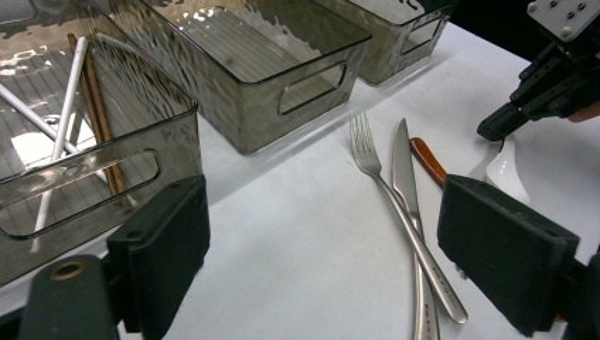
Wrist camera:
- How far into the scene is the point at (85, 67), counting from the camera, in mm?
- 306 millimetres
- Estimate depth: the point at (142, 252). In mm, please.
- 62 millimetres
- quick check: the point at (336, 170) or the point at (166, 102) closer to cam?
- the point at (166, 102)
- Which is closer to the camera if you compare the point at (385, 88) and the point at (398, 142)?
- the point at (398, 142)
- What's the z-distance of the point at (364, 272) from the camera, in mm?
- 222 millimetres
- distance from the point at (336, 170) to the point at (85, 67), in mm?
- 270 millimetres
